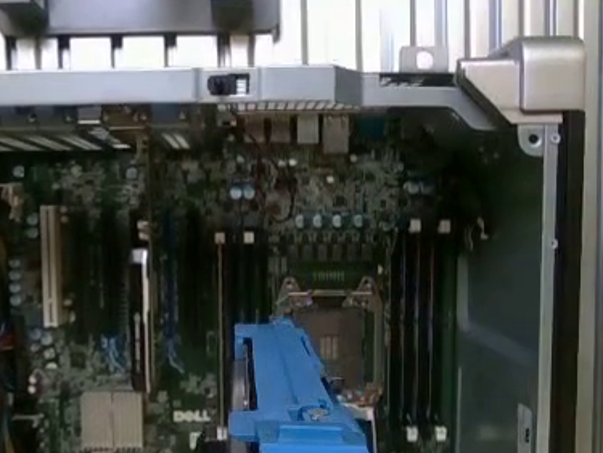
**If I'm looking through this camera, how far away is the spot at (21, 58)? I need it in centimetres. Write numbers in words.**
forty-five centimetres

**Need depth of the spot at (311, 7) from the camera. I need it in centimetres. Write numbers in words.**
forty-eight centimetres

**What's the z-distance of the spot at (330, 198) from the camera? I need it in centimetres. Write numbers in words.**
forty-six centimetres

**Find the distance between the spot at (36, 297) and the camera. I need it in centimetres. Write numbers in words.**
forty-four centimetres

